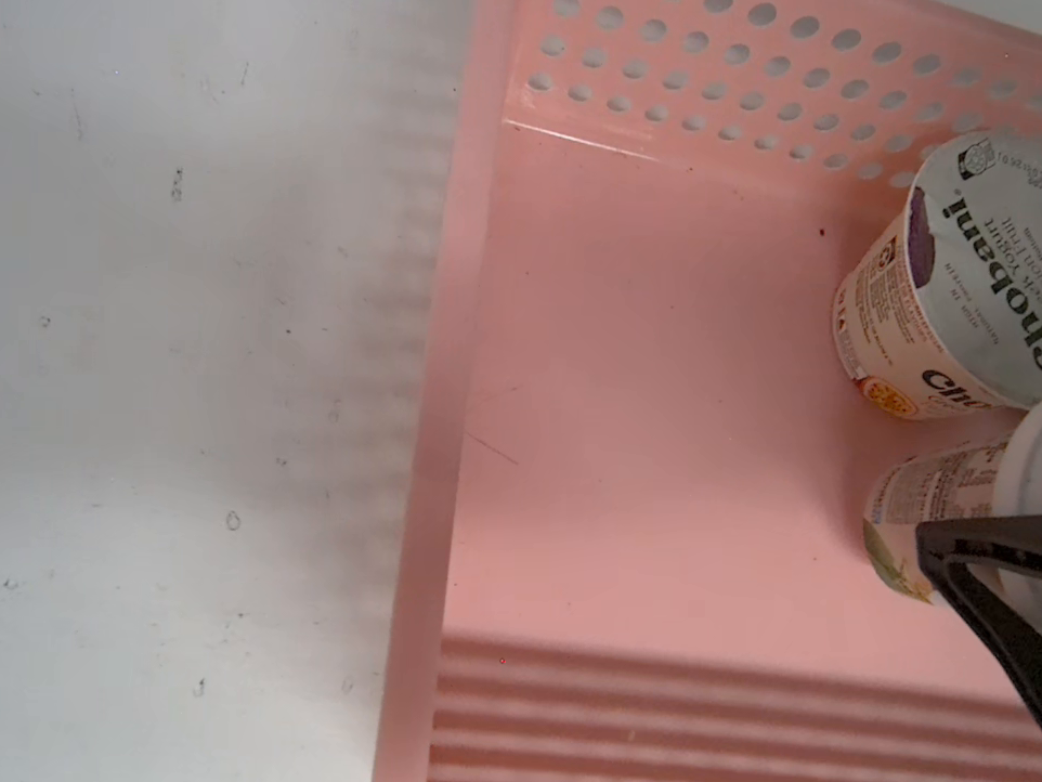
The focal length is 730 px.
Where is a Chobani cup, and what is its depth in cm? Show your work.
Pixel: (987, 308)
Endpoints: (970, 134), (999, 407)
Span in pixels = sqrt((999 - 970)**2 + (407 - 134)**2) = 275 px
Real span ~ 8.9 cm
Distance = focal length * real span / span in pixels = 730 * 8.9 / 275 = 23.6 cm
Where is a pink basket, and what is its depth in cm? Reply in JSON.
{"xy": [684, 728], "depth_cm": 24.7}
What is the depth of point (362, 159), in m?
0.264
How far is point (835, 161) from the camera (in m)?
0.278
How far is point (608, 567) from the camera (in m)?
0.251
